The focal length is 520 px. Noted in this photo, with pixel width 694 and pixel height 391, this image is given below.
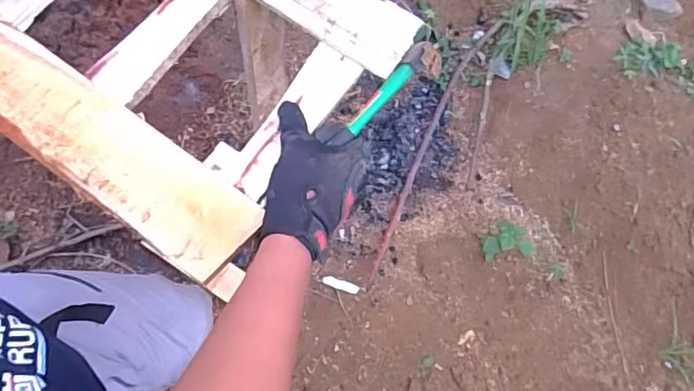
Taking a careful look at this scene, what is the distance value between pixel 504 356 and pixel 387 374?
34.2cm

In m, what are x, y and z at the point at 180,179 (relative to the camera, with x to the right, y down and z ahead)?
(-0.157, -0.015, 0.488)

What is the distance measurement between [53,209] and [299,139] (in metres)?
1.064

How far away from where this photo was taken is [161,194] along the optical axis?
482 mm

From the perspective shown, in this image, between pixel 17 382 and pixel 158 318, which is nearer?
pixel 17 382

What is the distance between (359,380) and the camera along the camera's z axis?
133.0cm

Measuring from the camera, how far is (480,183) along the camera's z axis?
1644 millimetres

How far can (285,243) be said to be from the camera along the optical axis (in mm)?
434

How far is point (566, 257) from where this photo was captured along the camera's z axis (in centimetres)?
160.5

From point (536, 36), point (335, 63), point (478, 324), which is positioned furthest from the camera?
point (536, 36)

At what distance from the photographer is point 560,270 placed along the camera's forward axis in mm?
1580

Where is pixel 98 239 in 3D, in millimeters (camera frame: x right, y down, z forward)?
(-635, 112, 1323)

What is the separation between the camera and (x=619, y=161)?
1.621 metres

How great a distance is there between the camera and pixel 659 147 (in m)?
1.649

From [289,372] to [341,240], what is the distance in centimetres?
108.8

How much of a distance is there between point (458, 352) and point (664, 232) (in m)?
0.770

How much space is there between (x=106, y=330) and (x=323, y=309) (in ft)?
2.747

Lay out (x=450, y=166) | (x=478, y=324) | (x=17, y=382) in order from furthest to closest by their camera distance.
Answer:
1. (x=450, y=166)
2. (x=478, y=324)
3. (x=17, y=382)

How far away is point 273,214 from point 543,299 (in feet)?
4.152

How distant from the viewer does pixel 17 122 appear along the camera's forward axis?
1.586 feet

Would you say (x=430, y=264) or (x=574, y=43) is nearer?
(x=430, y=264)

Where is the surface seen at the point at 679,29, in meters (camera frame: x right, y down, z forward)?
(1.268, -0.633, 1.973)

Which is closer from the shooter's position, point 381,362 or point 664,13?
point 381,362
